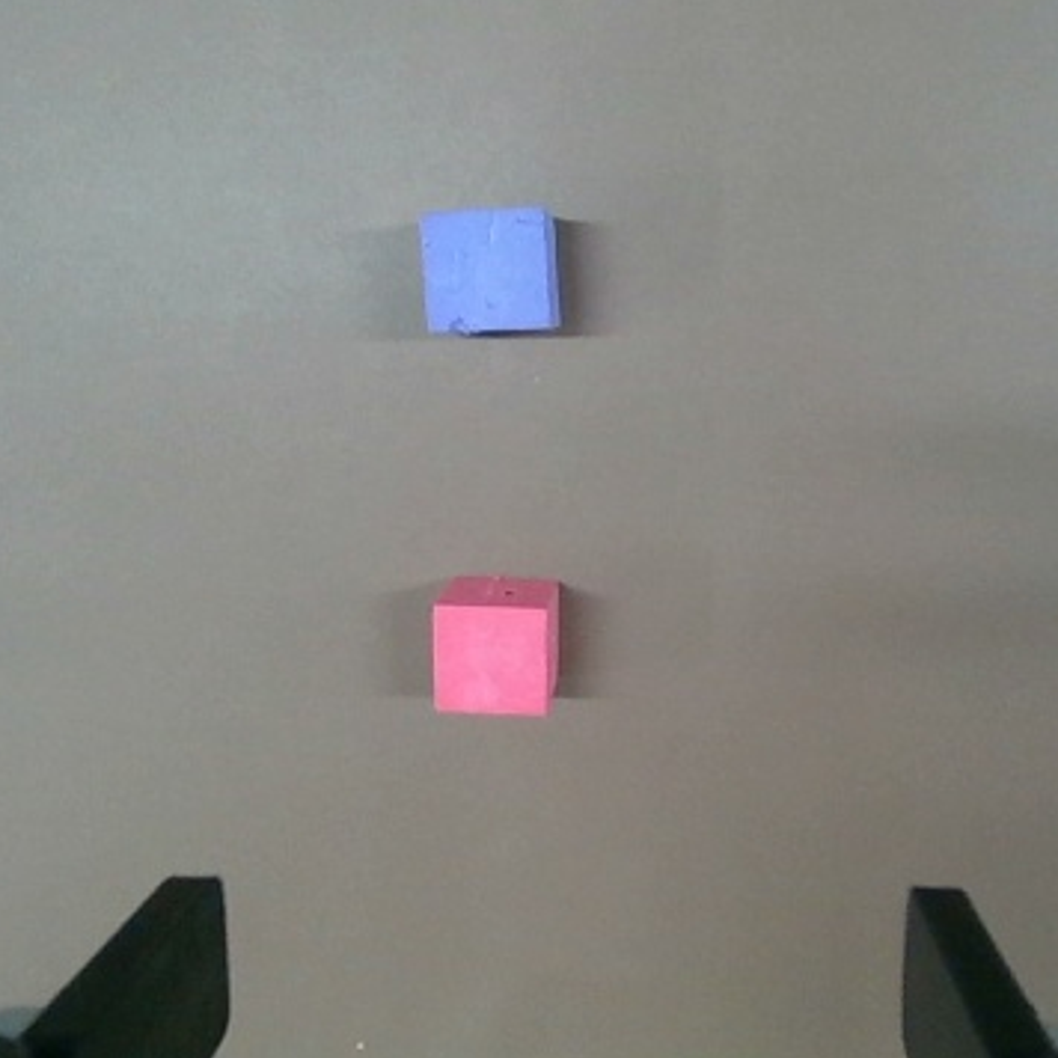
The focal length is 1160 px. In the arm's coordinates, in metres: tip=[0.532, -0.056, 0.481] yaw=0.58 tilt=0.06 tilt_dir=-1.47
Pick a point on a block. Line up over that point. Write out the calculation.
Block: pixel (494, 622)
Where the gripper would land: (647, 503)
Offset right in the image ≈ -0.078 m
Offset up in the image ≈ -0.054 m
Image right, in the arm's axes = (cos(yaw), sin(yaw)) = (cos(0.58), sin(0.58)) = (0.836, 0.548)
Image up, in the arm's axes = (-sin(yaw), cos(yaw)) = (-0.548, 0.836)
Move = offset right · image right + offset up · image up = -0.078 · (0.836, 0.548) + (-0.054) · (-0.548, 0.836) = (-0.036, -0.088) m
Goal = tip + move = (0.532, -0.056) + (-0.036, -0.088) = (0.496, -0.144) m
Distance to move = √((-0.036)² + (-0.088)²) = 0.095 m
Lined up before moving (within 0.02 m)? 0.095 ≥ 0.02, so no
